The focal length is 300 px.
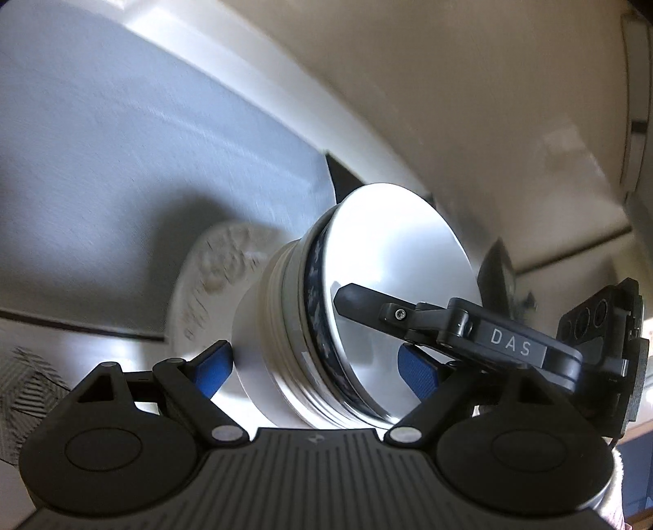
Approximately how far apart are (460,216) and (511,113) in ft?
1.046

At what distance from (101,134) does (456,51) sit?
449 millimetres

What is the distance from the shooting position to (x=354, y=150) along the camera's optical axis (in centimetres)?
41.8

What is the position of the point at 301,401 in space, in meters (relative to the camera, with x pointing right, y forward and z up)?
(-0.007, 0.117, -0.052)

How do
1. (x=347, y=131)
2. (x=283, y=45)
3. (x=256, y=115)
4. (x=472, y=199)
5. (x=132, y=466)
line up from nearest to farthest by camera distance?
(x=132, y=466), (x=256, y=115), (x=283, y=45), (x=347, y=131), (x=472, y=199)

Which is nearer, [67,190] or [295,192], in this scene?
[67,190]

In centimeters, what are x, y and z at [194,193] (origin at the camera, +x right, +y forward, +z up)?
(-8.2, 18.8, 5.3)

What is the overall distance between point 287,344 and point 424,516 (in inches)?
3.43

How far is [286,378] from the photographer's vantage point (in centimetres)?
11.7

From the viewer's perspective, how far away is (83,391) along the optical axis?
0.067m

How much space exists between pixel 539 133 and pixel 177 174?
2.047 feet

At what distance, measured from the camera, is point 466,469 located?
0.045 metres

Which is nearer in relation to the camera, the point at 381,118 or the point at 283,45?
the point at 283,45

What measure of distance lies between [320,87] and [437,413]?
444 mm

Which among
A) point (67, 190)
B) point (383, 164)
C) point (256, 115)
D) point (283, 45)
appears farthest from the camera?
point (383, 164)

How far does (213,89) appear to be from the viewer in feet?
0.736

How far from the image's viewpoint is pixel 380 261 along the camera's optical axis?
172 mm

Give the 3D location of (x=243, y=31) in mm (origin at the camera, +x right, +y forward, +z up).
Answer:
(-95, 294, 310)

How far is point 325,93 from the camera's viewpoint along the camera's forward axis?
392 millimetres

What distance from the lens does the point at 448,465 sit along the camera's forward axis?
0.047m

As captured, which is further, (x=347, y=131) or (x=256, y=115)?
(x=347, y=131)

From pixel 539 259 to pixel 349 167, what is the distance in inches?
34.83

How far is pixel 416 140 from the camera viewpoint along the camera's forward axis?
1.615 feet
